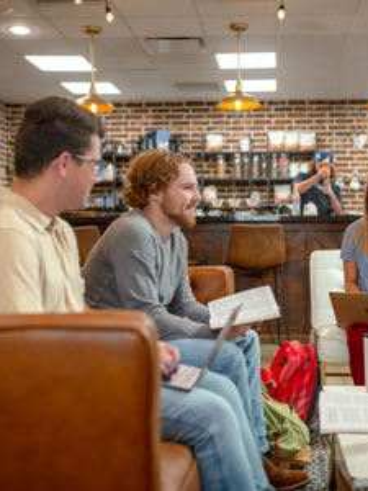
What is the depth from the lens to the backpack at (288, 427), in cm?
230.7
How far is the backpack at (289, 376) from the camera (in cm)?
276.4
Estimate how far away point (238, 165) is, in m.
7.918
